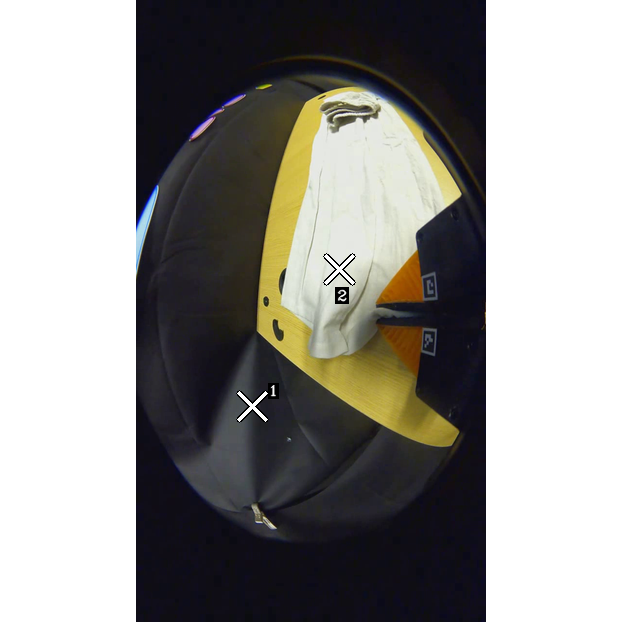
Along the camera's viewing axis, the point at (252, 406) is 11.7 inches out.
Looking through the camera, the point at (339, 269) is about 6.6 inches away.
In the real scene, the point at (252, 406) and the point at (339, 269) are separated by 14.5 inches, point to point.
